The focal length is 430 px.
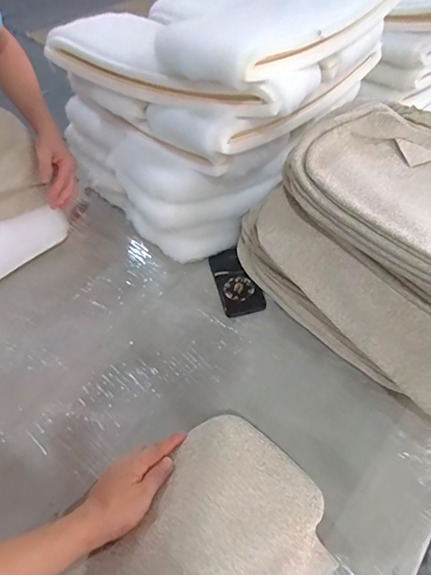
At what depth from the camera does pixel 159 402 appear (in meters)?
0.716

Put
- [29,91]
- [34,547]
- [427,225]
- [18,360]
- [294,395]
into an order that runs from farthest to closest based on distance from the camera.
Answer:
[29,91]
[18,360]
[294,395]
[427,225]
[34,547]

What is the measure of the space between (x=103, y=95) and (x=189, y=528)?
0.682m

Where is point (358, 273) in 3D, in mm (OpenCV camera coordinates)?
(202, -20, 610)

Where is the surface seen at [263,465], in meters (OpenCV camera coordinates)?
(0.062, 0.230, 0.565)

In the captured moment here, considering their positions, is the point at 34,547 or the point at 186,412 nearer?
the point at 34,547

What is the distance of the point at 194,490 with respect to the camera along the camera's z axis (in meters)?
0.550

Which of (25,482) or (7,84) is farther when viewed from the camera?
(7,84)

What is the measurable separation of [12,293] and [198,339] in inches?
16.69

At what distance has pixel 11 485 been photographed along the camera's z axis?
64.7 centimetres

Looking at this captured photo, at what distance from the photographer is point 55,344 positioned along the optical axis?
809 millimetres

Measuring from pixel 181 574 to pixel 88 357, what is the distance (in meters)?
0.402

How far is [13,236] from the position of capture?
2.904ft

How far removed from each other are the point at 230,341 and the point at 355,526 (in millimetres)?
334

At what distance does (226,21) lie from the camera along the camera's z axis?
0.620 m

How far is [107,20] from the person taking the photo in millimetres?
739

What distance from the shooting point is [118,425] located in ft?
2.289

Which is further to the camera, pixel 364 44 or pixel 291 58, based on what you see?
pixel 364 44

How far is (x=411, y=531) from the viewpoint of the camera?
0.578 metres

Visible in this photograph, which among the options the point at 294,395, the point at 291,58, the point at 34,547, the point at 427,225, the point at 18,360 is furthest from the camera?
the point at 18,360

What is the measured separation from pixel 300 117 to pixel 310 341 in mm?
391

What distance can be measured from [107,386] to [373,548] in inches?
17.85

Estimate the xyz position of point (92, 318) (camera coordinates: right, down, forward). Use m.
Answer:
(-0.237, 0.060, 0.836)
